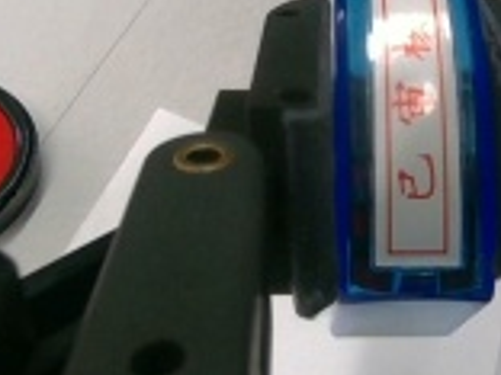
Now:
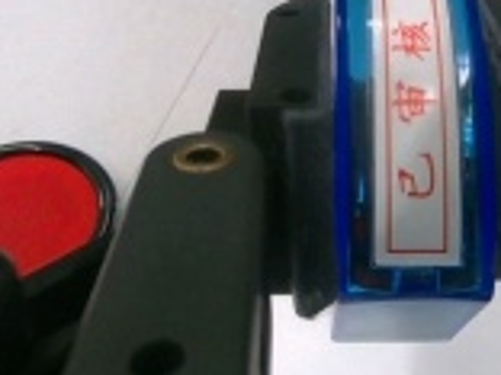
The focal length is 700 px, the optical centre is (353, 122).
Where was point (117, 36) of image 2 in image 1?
out of view
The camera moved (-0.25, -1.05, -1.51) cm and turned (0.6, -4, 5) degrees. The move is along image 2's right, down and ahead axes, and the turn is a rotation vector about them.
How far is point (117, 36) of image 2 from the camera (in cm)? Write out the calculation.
In image 1: out of view, so can't triangulate
Depth by eye: about 32.4 cm
